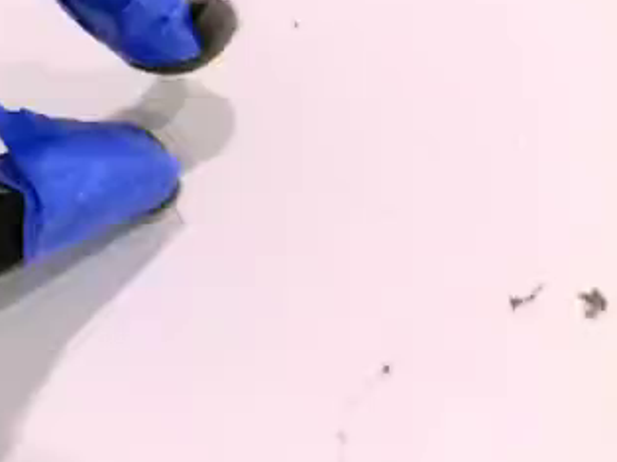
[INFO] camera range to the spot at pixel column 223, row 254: 131 mm.
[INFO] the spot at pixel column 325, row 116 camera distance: 143 mm.
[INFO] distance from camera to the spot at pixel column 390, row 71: 147 mm.
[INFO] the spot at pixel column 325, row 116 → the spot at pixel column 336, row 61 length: 13 mm.
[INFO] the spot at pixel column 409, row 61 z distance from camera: 148 mm.
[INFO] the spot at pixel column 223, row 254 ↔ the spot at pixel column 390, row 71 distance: 47 mm.
